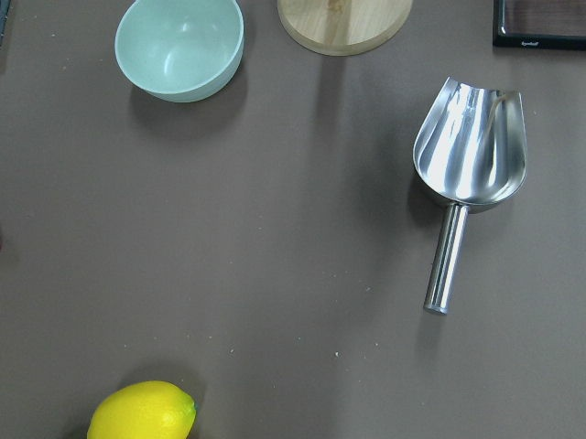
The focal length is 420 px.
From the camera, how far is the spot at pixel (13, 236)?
approximately 45.6 centimeters
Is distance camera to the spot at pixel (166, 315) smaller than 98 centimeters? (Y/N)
Y
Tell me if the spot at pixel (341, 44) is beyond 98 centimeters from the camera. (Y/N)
N
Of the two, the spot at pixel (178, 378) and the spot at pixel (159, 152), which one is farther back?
the spot at pixel (159, 152)
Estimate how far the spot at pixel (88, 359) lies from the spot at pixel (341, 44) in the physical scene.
approximately 41.2 centimeters
